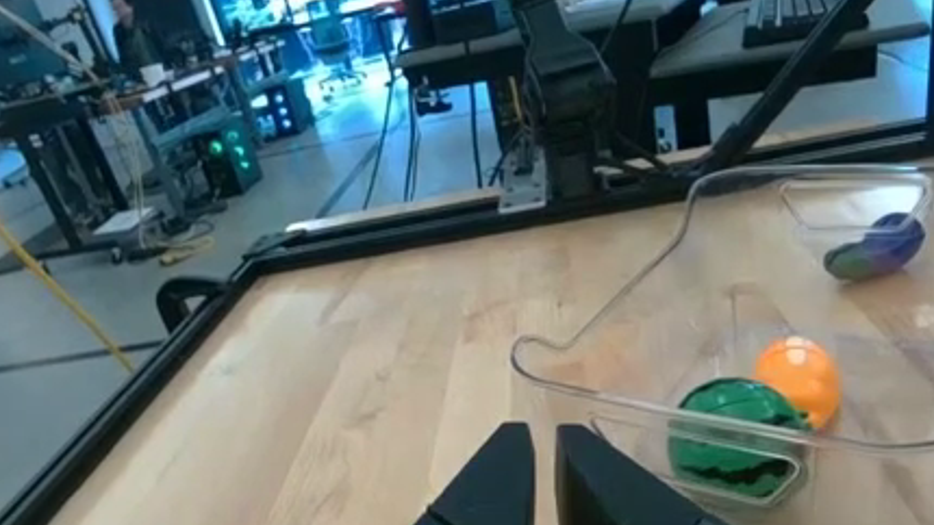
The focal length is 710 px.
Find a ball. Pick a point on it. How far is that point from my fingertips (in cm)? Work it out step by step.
Where the fingertips would meet: at (548, 461), depth ≈ 11.0 cm
Ball: at (793, 367), depth ≈ 37.5 cm
Forward = object depth - fingertip depth = 37.5 - 11.0 = 26.5 cm
Right of the fingertips ≈ 15.6 cm
Down from the fingertips ≈ -0.3 cm
Straight-line distance = √(forward² + right² + down²) = √(26.5² + 15.6² + (-0.3)²) = 30.8 cm
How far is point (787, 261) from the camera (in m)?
0.55
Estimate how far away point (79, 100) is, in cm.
360.2
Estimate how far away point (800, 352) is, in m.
0.39
